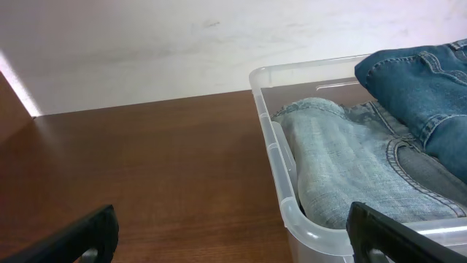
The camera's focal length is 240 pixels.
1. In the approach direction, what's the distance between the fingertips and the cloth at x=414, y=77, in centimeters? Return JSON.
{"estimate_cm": 20.0}
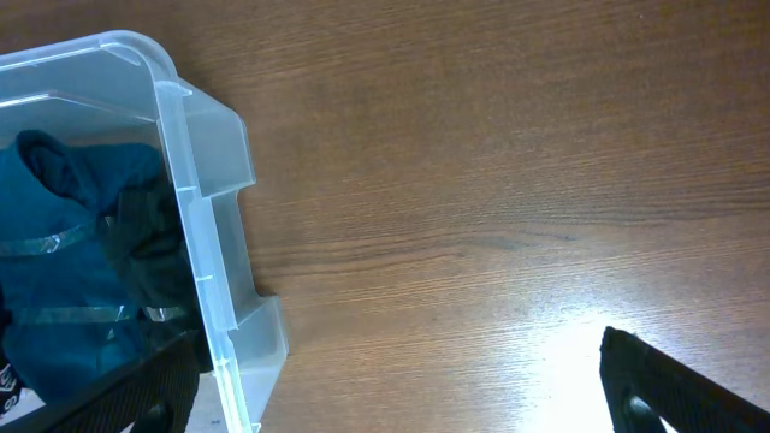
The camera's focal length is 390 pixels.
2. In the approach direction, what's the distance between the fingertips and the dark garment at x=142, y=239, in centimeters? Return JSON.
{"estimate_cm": 18.2}
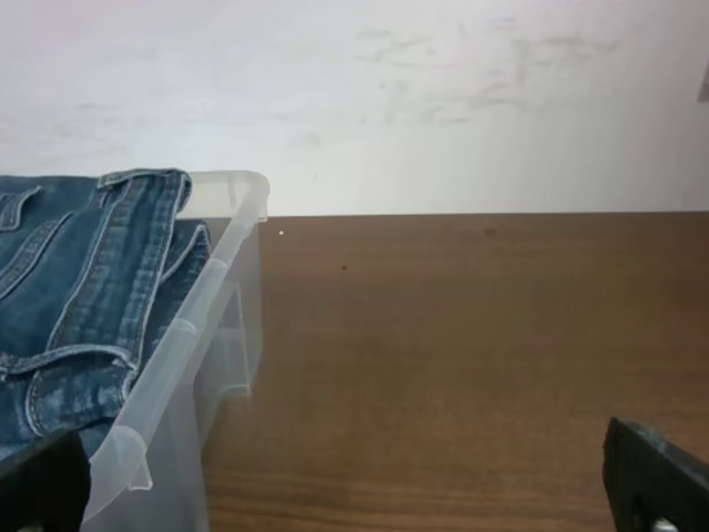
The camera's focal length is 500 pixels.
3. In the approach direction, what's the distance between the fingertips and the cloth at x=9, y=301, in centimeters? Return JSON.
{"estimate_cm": 14.2}
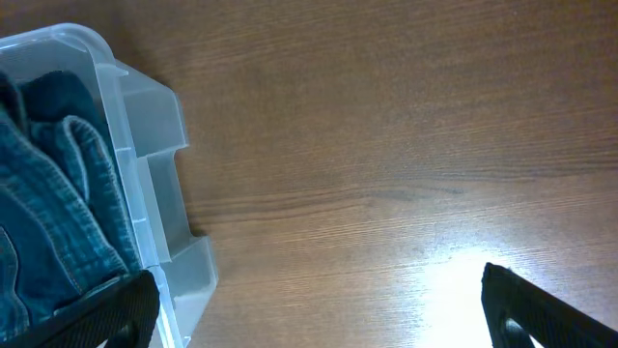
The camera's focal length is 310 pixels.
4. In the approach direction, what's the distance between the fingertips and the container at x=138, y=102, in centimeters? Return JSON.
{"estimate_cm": 17.5}
